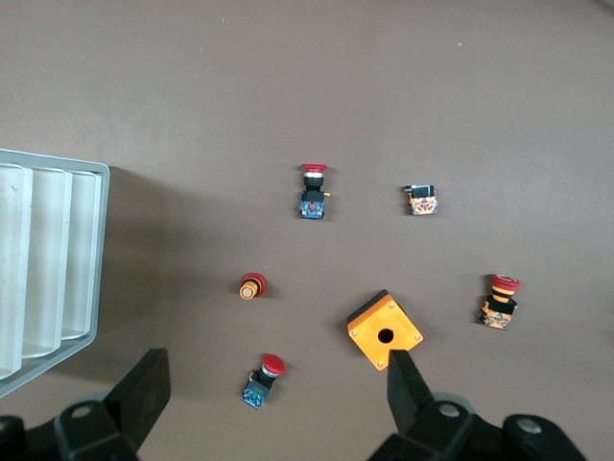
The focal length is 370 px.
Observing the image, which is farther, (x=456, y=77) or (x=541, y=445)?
(x=456, y=77)

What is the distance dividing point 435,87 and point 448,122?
0.05 metres

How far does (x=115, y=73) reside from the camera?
54.7 centimetres

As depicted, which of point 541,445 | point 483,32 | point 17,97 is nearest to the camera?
point 541,445

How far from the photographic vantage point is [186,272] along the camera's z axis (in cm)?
57.6

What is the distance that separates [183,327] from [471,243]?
46.0cm

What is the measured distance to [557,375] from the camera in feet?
1.85

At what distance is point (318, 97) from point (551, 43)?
1.082 feet

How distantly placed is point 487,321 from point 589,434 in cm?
25.5

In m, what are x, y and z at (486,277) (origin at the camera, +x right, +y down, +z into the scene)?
(0.265, 0.063, 0.554)

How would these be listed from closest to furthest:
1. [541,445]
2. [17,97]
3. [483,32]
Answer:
1. [541,445]
2. [483,32]
3. [17,97]

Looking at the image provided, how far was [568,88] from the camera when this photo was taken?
518mm

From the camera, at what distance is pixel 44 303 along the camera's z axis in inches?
19.44

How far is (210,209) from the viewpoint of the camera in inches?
22.15

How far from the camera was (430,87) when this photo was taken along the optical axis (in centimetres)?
52.7

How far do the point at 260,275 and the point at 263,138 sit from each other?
0.20 m

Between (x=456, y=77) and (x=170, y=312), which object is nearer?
(x=456, y=77)

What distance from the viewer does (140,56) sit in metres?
0.54

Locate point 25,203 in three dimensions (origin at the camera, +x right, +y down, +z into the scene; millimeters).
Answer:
(-324, -36, 420)

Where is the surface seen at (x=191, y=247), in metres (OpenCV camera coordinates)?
(-0.182, 0.019, 0.571)

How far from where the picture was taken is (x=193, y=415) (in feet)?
1.98

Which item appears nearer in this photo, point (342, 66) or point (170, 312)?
point (342, 66)

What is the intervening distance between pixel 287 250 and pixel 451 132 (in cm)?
29.4
